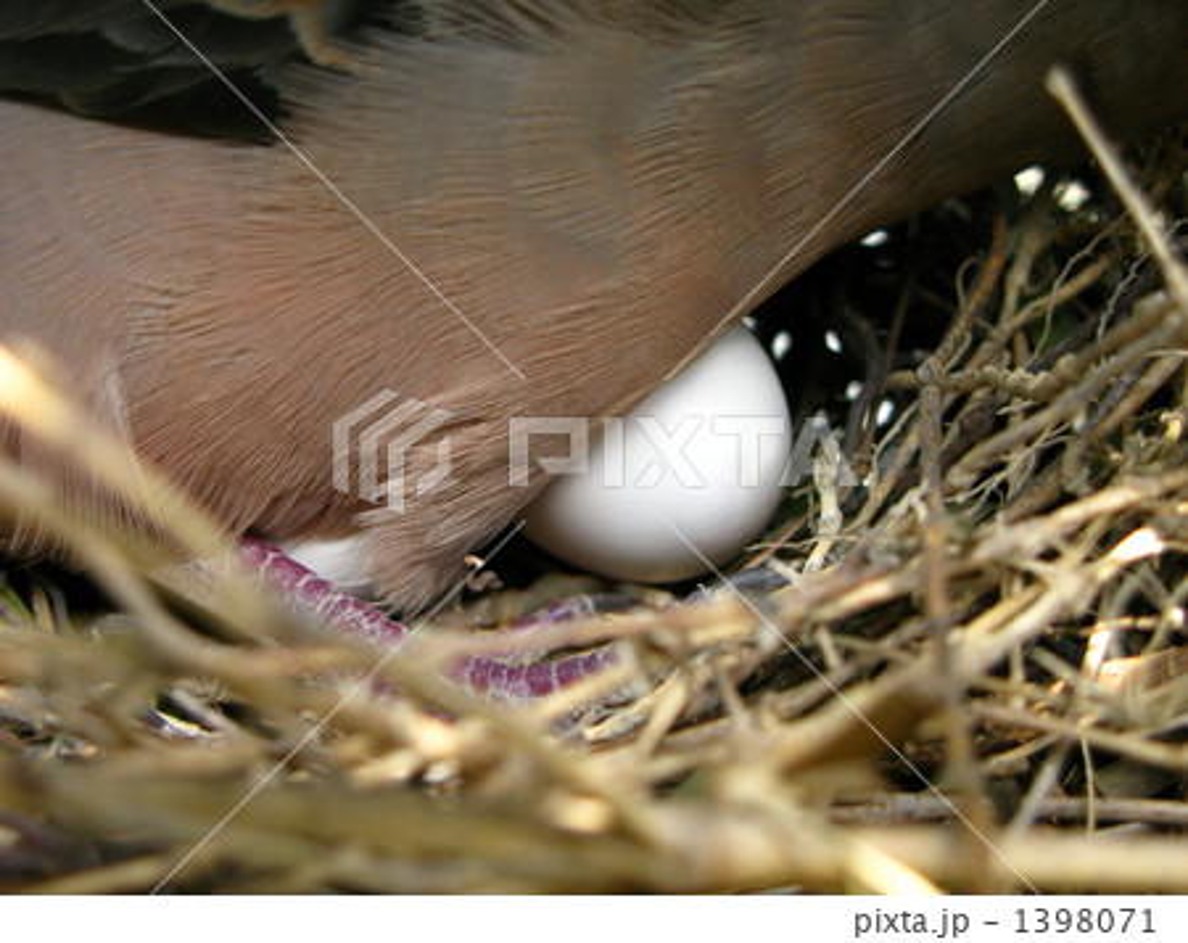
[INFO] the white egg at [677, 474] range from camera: 189 mm
